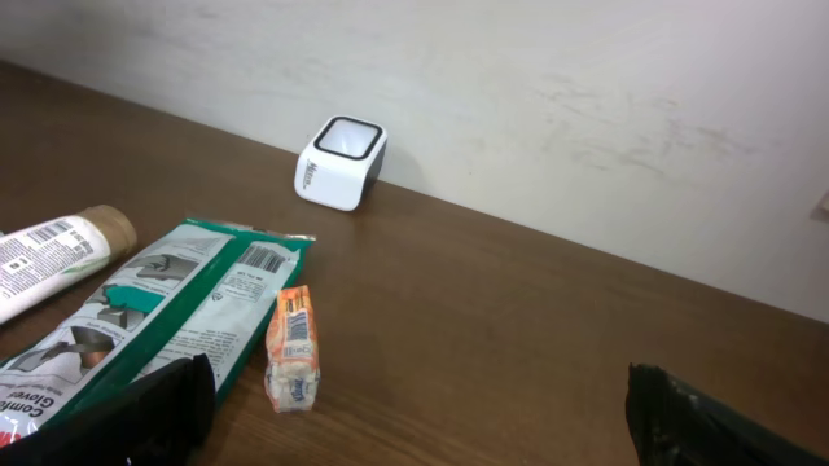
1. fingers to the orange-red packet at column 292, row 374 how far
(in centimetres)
18.7
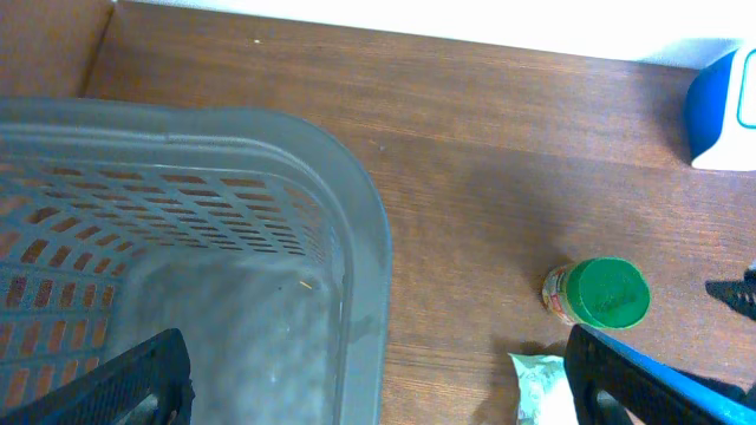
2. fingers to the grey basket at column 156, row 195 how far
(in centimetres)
22.4
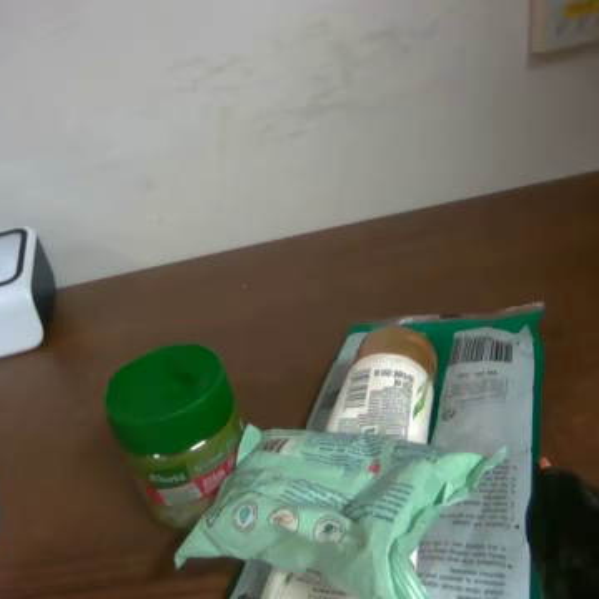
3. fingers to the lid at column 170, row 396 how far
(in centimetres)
18.1
